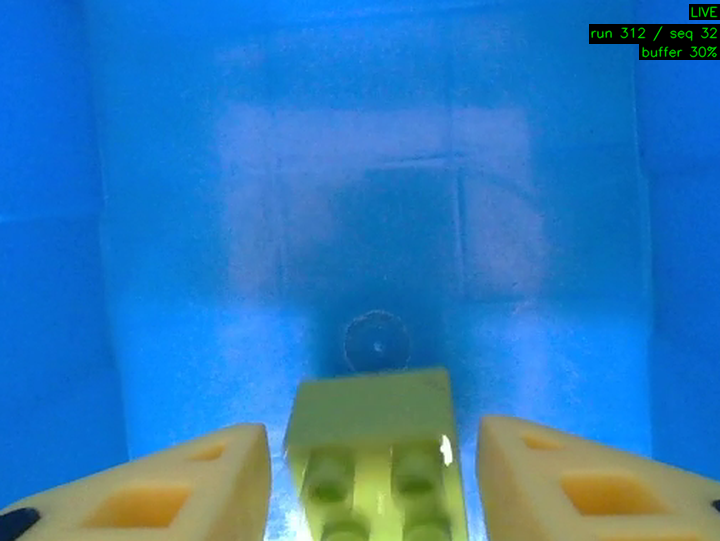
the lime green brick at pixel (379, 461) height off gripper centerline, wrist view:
down by 0.5 centimeters
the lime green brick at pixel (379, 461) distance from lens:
9.6 centimeters
